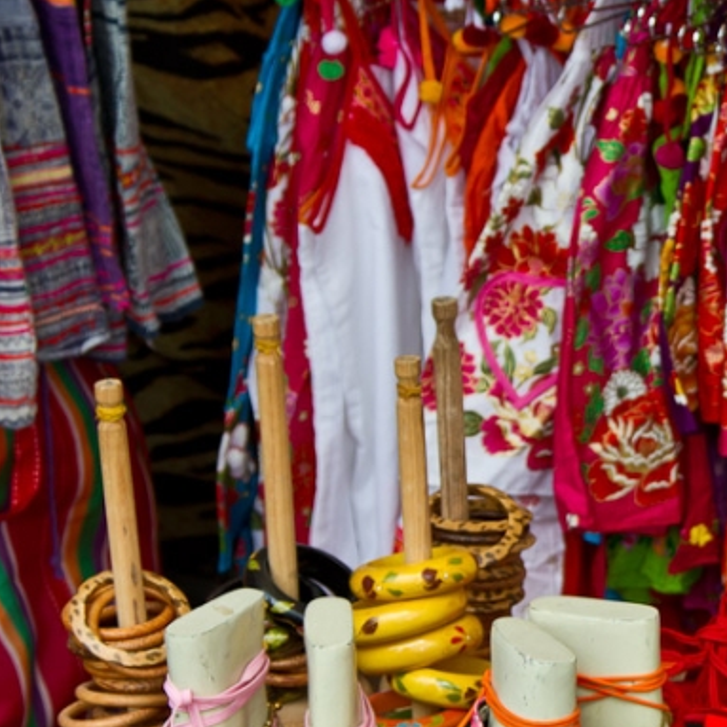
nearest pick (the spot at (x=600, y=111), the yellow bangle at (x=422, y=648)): The yellow bangle at (x=422, y=648)
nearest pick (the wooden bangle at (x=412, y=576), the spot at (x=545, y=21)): The wooden bangle at (x=412, y=576)
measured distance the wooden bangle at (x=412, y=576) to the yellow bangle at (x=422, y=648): 0.05 meters
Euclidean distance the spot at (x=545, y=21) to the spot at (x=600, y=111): 0.09 meters
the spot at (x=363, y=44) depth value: 2.07 meters
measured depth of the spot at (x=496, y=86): 2.07 meters
